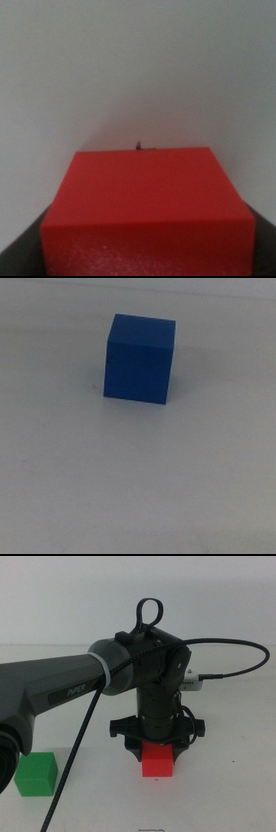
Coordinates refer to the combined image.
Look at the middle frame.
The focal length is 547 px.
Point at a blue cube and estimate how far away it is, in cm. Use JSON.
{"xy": [140, 358], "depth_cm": 42.1}
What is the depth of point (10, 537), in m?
0.308
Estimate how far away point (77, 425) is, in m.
0.406
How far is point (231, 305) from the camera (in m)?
0.630
